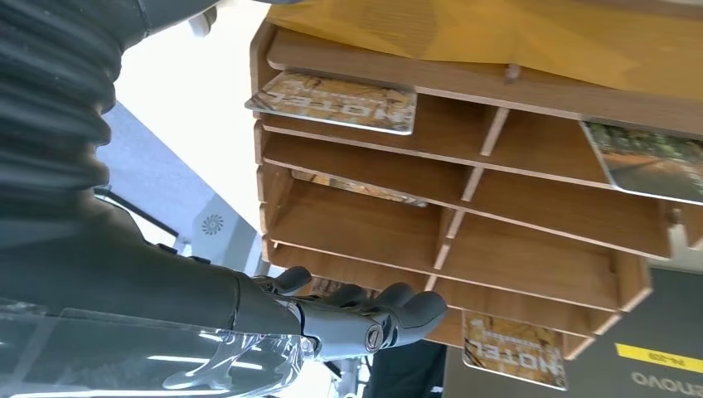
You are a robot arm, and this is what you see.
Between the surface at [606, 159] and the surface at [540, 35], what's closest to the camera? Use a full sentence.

Of the surface at [540, 35] and the surface at [606, 159], the one nearer the lens is the surface at [606, 159].

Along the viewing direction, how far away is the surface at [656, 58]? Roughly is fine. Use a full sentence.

The distance from the camera to the surface at [656, 58] comes out to 17 cm.

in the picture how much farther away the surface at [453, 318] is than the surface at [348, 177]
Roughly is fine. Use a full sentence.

From the camera, the surface at [453, 318] is more distant than the surface at [348, 177] by 7 cm.

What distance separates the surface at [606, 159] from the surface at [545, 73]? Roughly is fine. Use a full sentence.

The direct distance between the surface at [606, 159] and the surface at [545, 73] works out to 6 cm.

